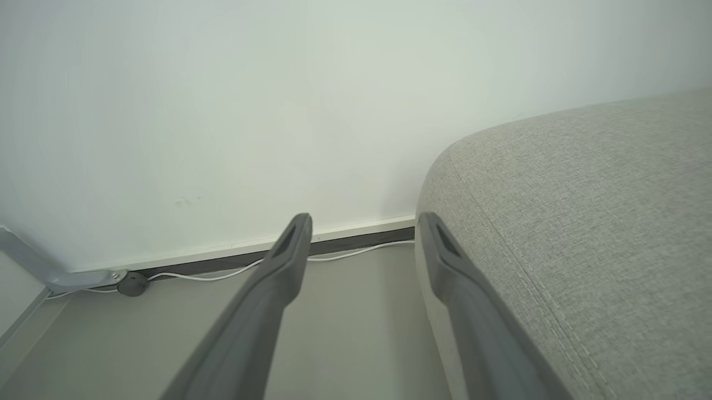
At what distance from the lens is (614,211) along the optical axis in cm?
16.4

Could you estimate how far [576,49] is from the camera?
1.281 feet

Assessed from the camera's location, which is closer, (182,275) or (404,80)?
(404,80)

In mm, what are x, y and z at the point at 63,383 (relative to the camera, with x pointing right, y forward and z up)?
(-526, 456, -332)

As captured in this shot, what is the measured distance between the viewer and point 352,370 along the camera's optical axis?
40.9 cm

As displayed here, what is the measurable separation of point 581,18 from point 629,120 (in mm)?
240

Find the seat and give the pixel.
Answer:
(584, 222)

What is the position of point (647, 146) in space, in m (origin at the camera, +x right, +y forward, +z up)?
(0.215, 0.196, 0.038)

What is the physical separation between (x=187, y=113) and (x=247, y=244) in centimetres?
28.2

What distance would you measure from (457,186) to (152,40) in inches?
16.97

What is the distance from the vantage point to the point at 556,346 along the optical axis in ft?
0.456

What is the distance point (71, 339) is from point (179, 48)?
617mm

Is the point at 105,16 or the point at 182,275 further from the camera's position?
the point at 182,275

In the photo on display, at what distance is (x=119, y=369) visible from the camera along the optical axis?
0.464 meters

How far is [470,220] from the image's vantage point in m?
0.226

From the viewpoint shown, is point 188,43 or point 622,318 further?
point 188,43

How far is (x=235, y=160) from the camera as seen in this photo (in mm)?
472

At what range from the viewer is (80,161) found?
451mm
